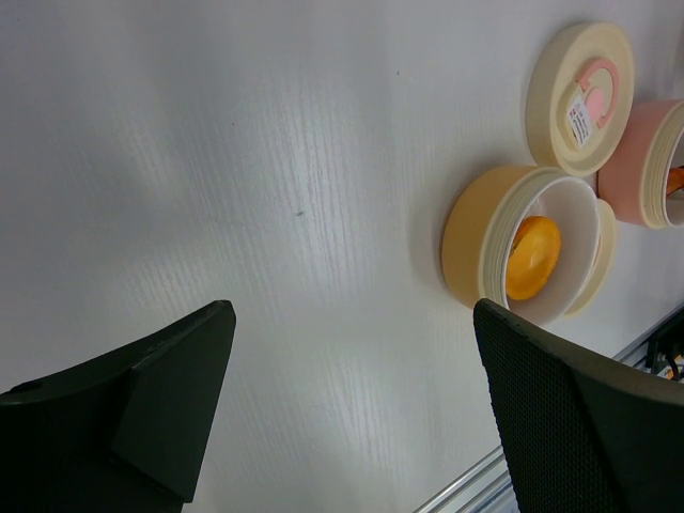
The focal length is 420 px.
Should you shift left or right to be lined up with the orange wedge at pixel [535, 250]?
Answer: right
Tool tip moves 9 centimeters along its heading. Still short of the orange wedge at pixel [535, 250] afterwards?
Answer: Yes.
